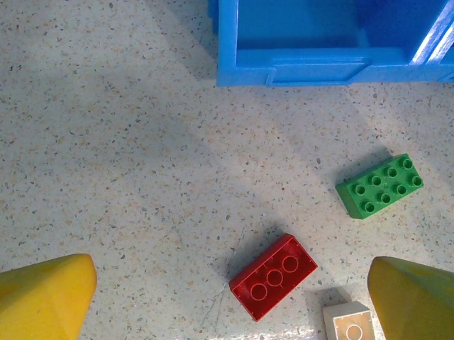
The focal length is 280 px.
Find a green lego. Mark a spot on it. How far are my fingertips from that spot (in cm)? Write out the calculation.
Where the fingertips would meet: pixel (230, 270), depth ≈ 9.3 cm
Green lego: pixel (393, 180), depth ≈ 23.0 cm
Ahead = object depth - fingertip depth = 23.0 - 9.3 = 13.7 cm
Right of the fingertips ≈ 13.8 cm
Down from the fingertips ≈ -2.5 cm
Straight-line distance = √(ahead² + right² + down²) = √(13.7² + 13.8² + (-2.5)²) = 19.6 cm
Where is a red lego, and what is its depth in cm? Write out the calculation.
Position in the image: (279, 269)
Opposite edges: (241, 303), (303, 249)
Span in pixels = √((303 - 241)² + (303 - 249)²) = 82 px
Physical span ≈ 6.3 cm
Distance = focal length · physical span / span in pixels = 280 · 6.3 / 82 = 21.5 cm
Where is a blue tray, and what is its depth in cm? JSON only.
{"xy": [282, 42], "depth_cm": 25.2}
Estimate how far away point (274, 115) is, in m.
0.248
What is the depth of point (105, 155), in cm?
23.1
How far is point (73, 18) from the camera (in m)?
0.242
